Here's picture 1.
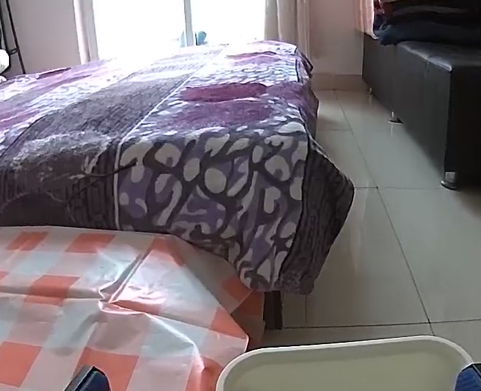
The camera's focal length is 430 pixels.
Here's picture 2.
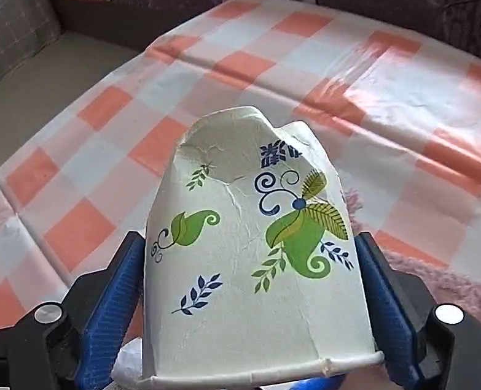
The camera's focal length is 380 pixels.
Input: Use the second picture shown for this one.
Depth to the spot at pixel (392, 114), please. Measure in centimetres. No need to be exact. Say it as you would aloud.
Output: Twenty-nine centimetres.
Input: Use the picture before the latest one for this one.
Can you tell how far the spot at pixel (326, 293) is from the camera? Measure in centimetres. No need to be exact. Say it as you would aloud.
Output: Eighty-two centimetres.
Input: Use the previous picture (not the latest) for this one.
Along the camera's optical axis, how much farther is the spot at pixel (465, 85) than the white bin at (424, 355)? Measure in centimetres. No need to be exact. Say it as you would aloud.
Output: Sixty-eight centimetres.
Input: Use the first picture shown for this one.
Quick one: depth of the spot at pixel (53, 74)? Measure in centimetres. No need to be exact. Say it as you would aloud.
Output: One hundred eighty-eight centimetres.
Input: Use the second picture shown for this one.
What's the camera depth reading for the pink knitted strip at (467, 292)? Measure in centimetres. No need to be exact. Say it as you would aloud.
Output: Nineteen centimetres.
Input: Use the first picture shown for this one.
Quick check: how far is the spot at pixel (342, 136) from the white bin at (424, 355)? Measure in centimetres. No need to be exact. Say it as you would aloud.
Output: One hundred forty-three centimetres.
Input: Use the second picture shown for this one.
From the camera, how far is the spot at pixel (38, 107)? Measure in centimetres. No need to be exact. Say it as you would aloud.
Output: Ninety-five centimetres.
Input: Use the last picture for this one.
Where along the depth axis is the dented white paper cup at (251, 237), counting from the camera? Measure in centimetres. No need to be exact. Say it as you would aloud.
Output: Ten centimetres.
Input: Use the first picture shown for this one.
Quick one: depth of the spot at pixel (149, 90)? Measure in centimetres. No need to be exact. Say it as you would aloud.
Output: Ninety-eight centimetres.
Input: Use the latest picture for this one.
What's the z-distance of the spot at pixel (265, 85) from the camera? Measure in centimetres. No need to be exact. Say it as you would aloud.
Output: Thirty-four centimetres.
